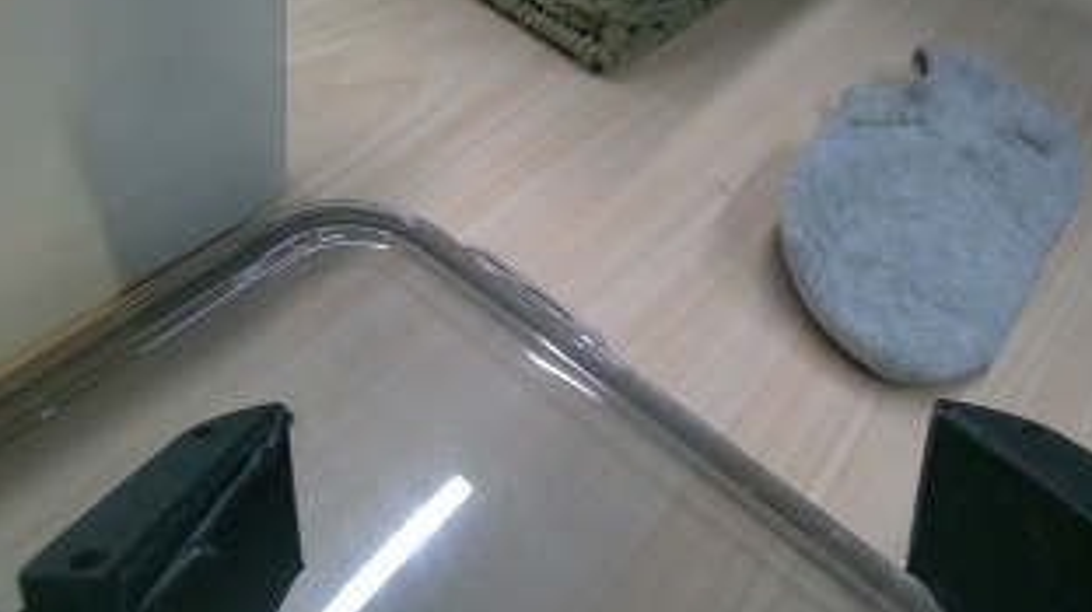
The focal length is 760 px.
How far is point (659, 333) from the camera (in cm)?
18.4
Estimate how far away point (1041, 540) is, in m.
0.075
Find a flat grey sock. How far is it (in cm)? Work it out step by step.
Position in the image: (929, 218)
Opposite edges: (803, 147), (1036, 275)
Size in pixels = √((1036 − 803)² + (275 − 147)²) = 266 px
True size ≈ 7.9 cm
Depth = focal length × true size ÷ size in pixels = 760 × 7.9 ÷ 266 = 22.6 cm
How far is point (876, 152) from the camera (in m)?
0.226
